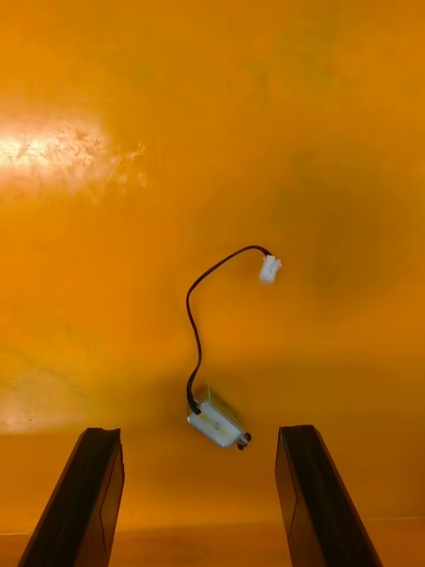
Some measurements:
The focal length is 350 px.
The estimated depth of pixel [204, 557] from the camera is 14.4 cm.
Measured from the camera, pixel [18, 63] is 10.0 cm away.
Pixel [132, 50] has a depth from the camera of 10.1 cm.
The yellow bin at [309, 133] appears at a camera distance of 10.9 cm.
As for pixel [273, 426] and pixel [391, 34], the farther away is pixel [273, 426].
The distance from the camera to pixel [374, 19] is 10.2 cm.
The camera is separated from pixel [322, 427] by 14.0 cm.
